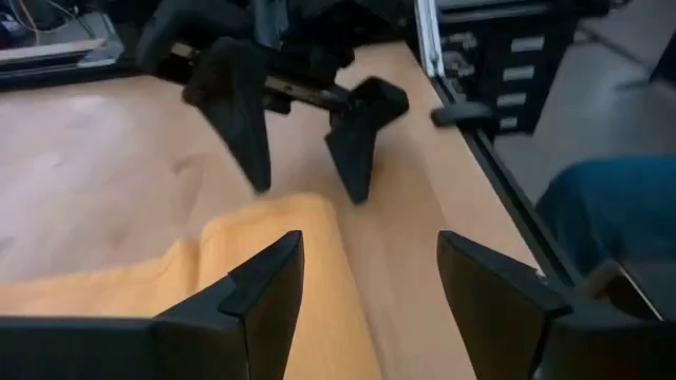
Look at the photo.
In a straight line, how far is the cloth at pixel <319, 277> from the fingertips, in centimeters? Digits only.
10.1

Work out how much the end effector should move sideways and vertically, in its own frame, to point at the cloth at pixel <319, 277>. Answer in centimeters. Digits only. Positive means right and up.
-2.3, -6.1

